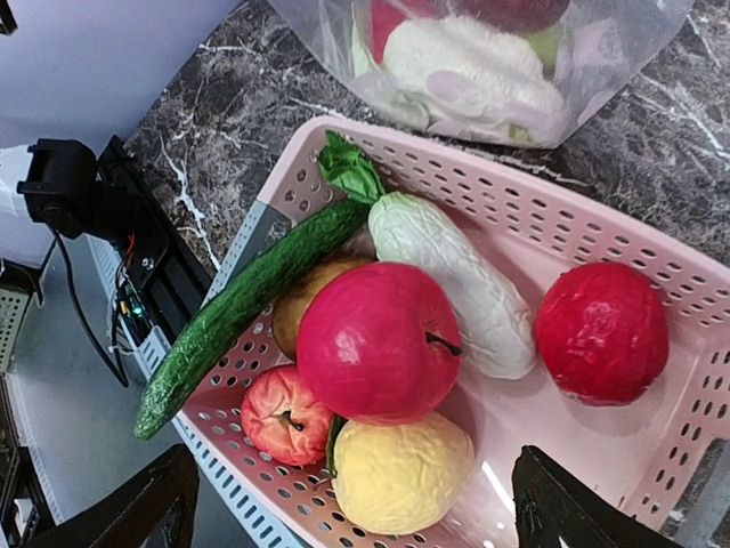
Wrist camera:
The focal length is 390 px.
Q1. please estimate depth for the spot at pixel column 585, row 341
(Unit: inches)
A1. 5.9 inches

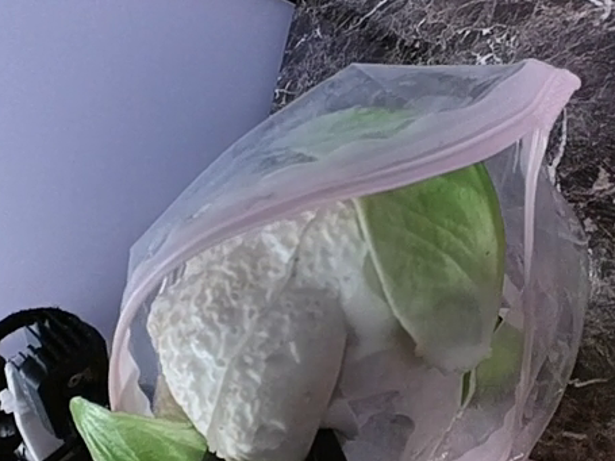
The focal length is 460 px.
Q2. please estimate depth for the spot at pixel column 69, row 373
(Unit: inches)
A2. 6.1 inches

